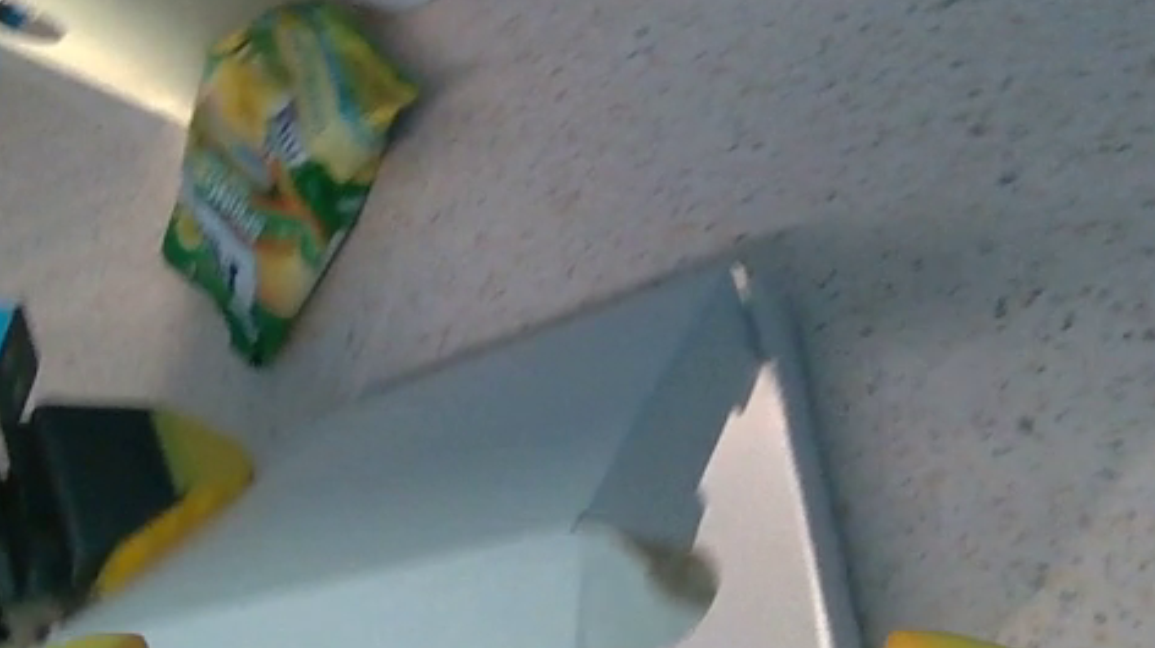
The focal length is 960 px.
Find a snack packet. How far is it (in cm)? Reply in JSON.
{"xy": [304, 99], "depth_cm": 39.1}
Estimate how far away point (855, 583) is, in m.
0.256
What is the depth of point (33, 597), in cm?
26.9
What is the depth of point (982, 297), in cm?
25.4
